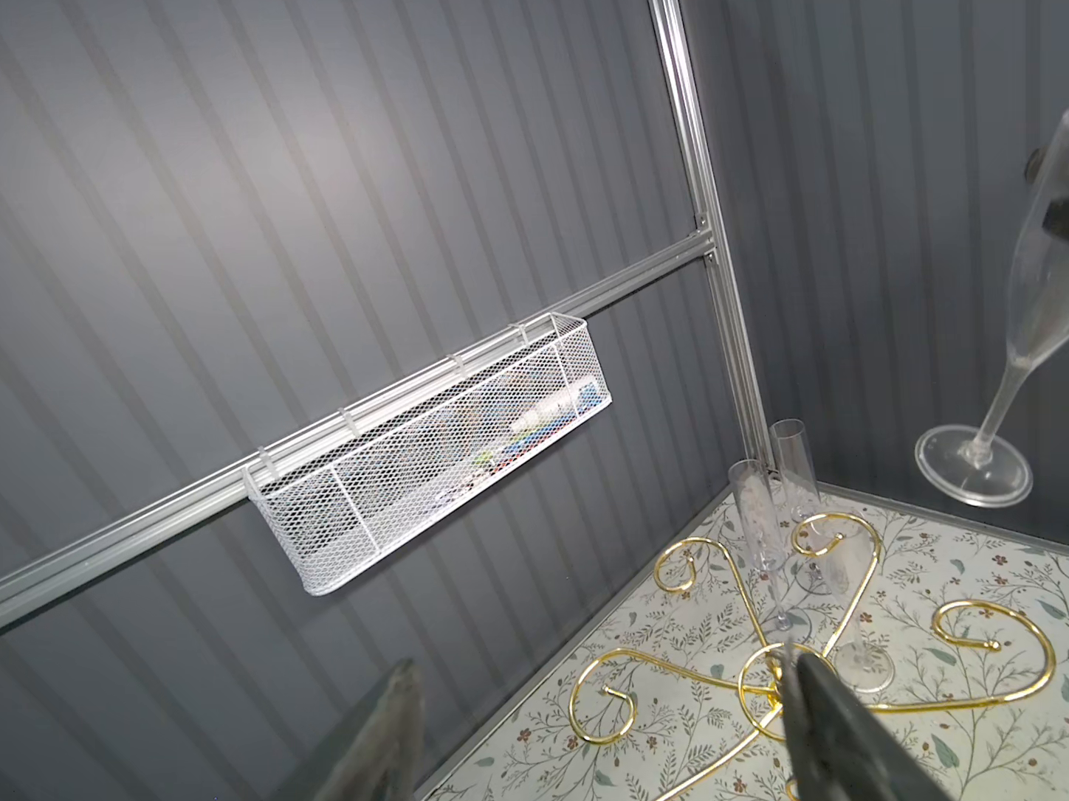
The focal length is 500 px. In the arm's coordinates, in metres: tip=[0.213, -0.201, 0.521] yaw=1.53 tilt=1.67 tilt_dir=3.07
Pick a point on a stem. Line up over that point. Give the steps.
Stem: at (979, 449)
Where the gripper would land: below the picture
Offset right in the picture ~ 0.233 m
Offset up in the picture ~ 0.246 m
Picture right, in the arm's axes = (cos(yaw), sin(yaw)) = (cos(1.53), sin(1.53)) = (0.041, 0.999)
Picture up, in the arm's axes = (-sin(yaw), cos(yaw)) = (-0.999, 0.041)
Move = offset right * picture right + offset up * picture up = 0.233 * (0.041, 0.999) + 0.246 * (-0.999, 0.041) = (-0.236, 0.243) m
Target = tip + move = (0.213, -0.201) + (-0.236, 0.243) = (-0.023, 0.042) m
Distance to move = sqrt((-0.236)**2 + 0.243**2) = 0.339 m
Lined up to begin with (within 0.02 m)? 0.339 >= 0.02, so no
